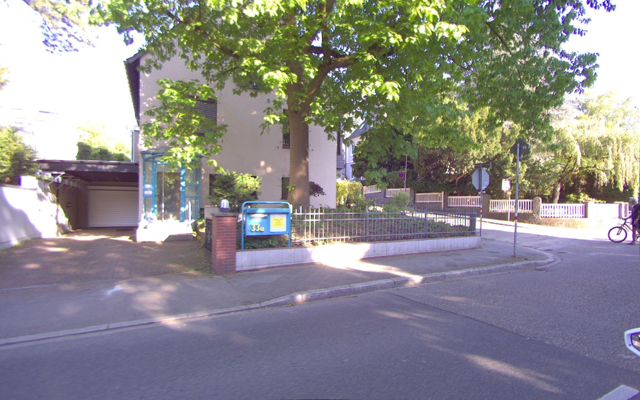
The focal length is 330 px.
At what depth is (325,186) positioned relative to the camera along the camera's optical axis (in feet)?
56.4

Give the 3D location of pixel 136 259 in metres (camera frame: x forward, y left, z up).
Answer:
(7.69, 4.37, -1.28)

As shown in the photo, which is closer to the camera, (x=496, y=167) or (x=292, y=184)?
(x=292, y=184)

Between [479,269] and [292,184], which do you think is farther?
[292,184]

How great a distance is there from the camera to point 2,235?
29.9ft

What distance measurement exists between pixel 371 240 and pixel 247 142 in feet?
29.1

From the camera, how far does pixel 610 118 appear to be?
1388 inches

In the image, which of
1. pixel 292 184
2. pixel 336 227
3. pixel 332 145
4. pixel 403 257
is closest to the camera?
pixel 403 257

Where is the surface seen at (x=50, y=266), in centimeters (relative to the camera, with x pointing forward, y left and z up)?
(688, 570, -129)

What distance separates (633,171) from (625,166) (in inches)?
33.4

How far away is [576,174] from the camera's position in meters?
27.0

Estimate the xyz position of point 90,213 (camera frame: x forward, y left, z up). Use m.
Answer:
(19.05, 13.45, -0.59)

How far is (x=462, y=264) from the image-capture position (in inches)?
310

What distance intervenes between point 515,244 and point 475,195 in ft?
44.7

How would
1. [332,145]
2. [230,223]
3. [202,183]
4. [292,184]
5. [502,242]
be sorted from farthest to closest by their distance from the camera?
1. [332,145]
2. [202,183]
3. [502,242]
4. [292,184]
5. [230,223]

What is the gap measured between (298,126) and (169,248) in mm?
5007

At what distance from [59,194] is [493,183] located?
25625 millimetres

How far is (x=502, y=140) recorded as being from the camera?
81.9 feet

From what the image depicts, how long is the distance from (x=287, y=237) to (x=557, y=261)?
7.55 meters

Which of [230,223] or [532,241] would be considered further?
[532,241]

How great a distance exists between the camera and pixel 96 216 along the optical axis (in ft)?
63.0

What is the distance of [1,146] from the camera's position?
21.1 metres

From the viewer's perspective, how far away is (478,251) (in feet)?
31.6
